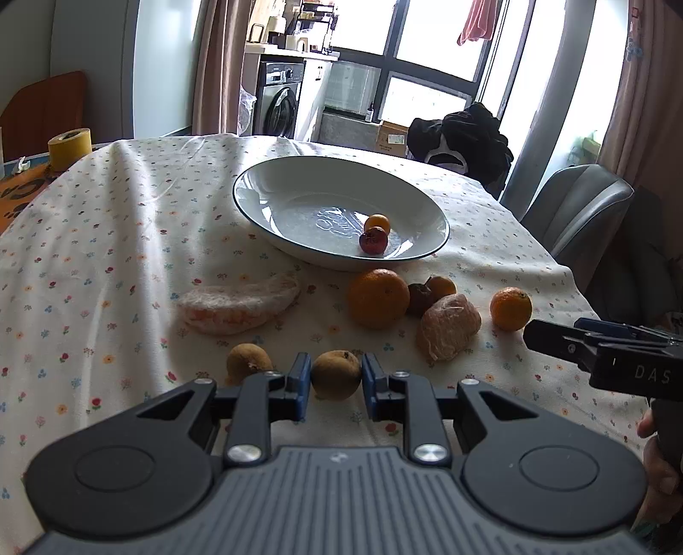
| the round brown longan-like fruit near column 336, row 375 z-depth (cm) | 12.4 |
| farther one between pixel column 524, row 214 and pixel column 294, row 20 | pixel column 294, row 20 |
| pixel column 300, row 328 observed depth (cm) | 20.8 |
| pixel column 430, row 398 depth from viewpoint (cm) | 8.3 |
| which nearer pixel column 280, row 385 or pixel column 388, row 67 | pixel column 280, row 385 |
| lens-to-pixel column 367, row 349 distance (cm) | 20.5 |
